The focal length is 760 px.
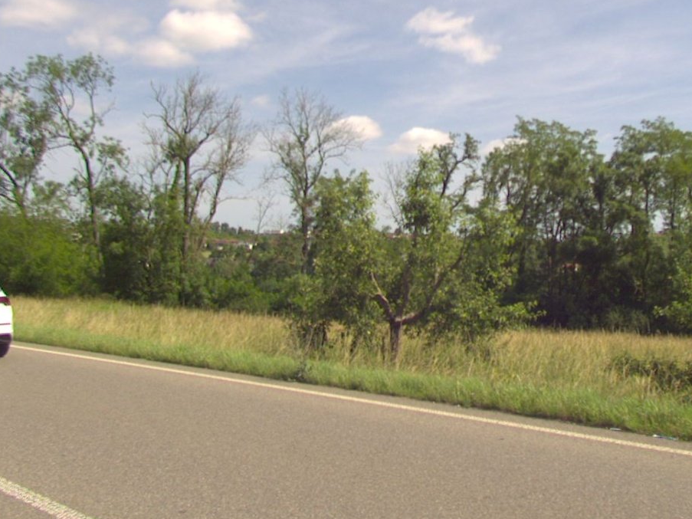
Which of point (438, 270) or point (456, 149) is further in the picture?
point (456, 149)

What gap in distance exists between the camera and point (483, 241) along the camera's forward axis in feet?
51.5

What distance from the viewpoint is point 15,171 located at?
2732 inches

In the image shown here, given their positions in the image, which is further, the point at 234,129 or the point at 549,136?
the point at 234,129

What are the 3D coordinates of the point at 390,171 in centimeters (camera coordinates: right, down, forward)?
(361, -674, 6019)

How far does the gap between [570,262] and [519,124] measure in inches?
445

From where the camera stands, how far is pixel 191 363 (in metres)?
11.3

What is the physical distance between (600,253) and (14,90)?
176ft

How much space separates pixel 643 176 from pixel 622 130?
9147 mm

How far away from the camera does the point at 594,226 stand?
50.2 meters

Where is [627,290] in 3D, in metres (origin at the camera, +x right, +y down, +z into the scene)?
(20.55, 2.20, 54.19)

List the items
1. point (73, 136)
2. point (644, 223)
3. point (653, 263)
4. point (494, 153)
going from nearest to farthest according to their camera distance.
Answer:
point (644, 223) → point (653, 263) → point (73, 136) → point (494, 153)

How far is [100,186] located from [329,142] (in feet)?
62.7

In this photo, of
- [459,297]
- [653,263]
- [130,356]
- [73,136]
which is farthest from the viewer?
[73,136]

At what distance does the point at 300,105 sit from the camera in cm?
5688

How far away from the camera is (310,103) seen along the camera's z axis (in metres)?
57.2

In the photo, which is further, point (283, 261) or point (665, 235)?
point (283, 261)

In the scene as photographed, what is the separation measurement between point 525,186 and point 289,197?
18194 millimetres

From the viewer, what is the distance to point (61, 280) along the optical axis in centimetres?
6972

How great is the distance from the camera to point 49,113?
73.8 meters

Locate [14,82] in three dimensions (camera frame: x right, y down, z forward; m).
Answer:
(-29.30, -15.36, 70.91)

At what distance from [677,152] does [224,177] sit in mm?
36687

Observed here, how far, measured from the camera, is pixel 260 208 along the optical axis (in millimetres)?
61529
